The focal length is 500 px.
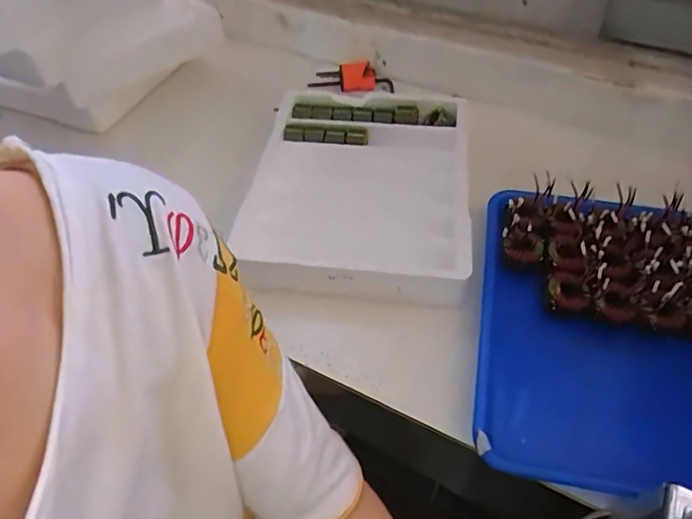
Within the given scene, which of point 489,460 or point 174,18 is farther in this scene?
point 174,18

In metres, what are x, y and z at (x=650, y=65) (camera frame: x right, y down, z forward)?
(0.389, -0.248, 0.636)

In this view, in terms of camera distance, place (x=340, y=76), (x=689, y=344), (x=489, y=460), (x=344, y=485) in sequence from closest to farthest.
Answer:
(x=344, y=485)
(x=489, y=460)
(x=689, y=344)
(x=340, y=76)

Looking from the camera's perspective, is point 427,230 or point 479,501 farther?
point 479,501

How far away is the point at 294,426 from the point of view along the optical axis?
30.9 cm

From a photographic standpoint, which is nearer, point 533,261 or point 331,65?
point 533,261

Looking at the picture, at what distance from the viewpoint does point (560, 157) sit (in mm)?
821

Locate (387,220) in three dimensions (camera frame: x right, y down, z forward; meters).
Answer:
(0.044, -0.042, 0.536)

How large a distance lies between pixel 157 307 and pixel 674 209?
55.1 cm

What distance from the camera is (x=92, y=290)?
21.2cm

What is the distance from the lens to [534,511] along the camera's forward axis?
31.60 inches

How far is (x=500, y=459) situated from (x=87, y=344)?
0.33 metres

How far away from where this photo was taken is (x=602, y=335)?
49.7cm

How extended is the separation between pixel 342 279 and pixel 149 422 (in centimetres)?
29.5

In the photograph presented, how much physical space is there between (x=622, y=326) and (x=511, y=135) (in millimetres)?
372

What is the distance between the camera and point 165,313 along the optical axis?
0.765 feet

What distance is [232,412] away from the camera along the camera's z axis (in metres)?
0.28

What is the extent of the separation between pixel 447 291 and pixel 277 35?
55.9cm

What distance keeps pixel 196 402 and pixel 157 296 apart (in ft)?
0.21

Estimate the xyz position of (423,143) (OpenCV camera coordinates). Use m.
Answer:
(0.100, -0.149, 0.644)

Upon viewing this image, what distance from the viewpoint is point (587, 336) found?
1.656 ft

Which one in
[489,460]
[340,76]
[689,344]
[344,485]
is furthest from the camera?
[340,76]

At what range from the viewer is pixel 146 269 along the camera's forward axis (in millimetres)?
224
